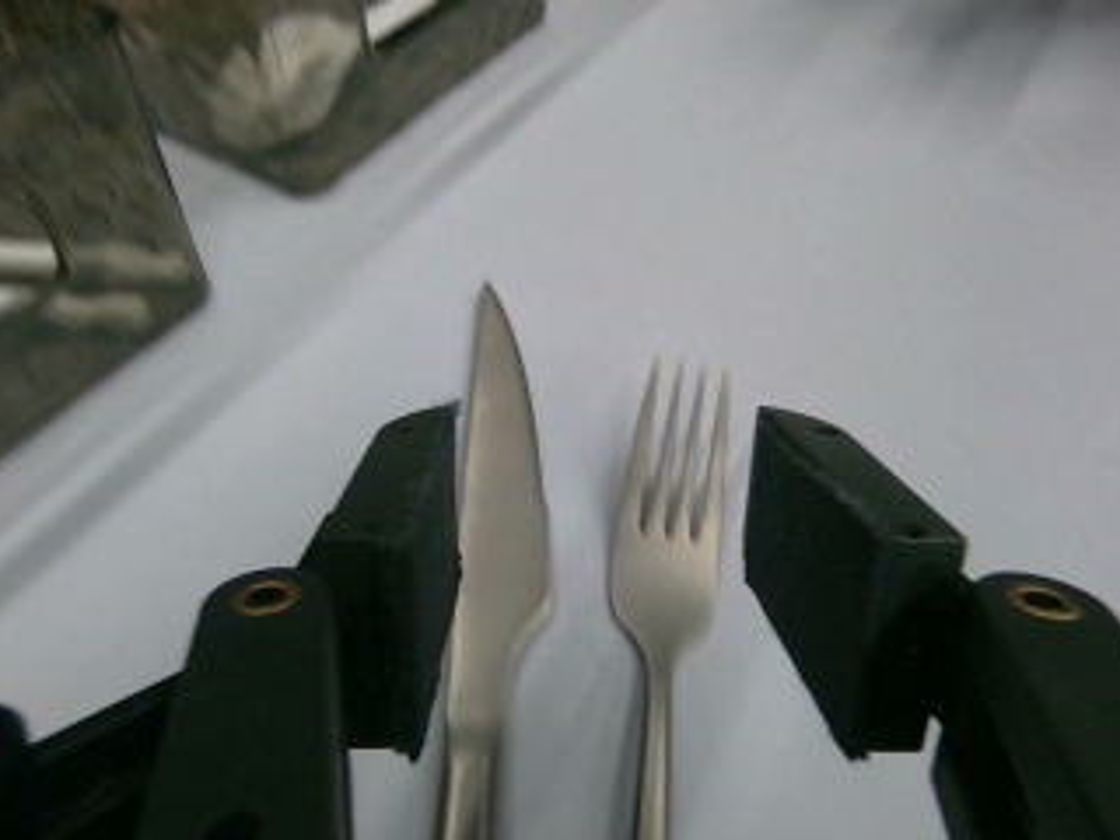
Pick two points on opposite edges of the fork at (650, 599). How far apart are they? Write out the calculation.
Physical size ≈ 2.3 cm
Edge pixels: (610, 597), (715, 604)
Apparent size = sqrt((715 - 610)^2 + (604 - 597)^2) = 105 px
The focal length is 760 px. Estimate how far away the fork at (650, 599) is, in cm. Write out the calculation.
Depth = focal length * physical size / apparent size = 760 * 2.3 / 105 = 16.6 cm
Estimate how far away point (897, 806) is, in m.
0.143
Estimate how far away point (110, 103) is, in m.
0.164
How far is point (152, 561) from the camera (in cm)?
16.7
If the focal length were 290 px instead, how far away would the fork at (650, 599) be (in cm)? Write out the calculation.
Depth = focal length * physical size / apparent size = 290 * 2.3 / 105 = 6.4 cm
